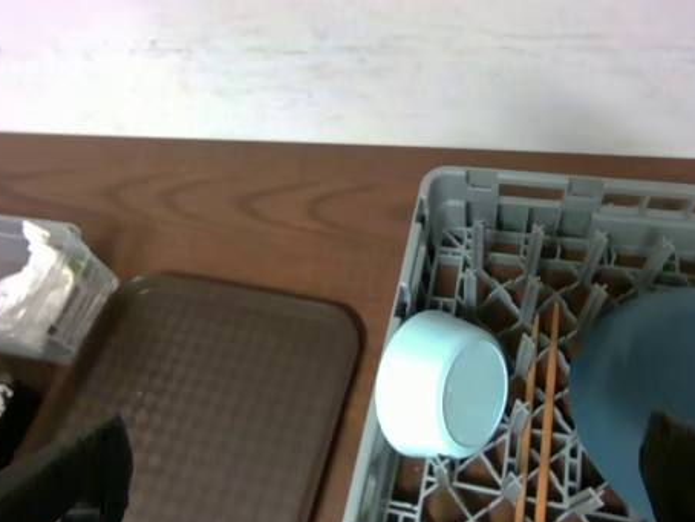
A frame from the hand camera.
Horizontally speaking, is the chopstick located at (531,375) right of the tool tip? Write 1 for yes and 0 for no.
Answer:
1
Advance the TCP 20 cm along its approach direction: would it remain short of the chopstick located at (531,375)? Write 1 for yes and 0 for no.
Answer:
1
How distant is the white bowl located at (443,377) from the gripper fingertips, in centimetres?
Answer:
26.4 cm
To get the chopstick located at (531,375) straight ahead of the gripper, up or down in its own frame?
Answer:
down
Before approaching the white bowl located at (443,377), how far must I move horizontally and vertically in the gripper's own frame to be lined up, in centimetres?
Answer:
right by 3.7 cm and down by 14.3 cm
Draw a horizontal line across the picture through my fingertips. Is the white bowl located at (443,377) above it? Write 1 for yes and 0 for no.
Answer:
1
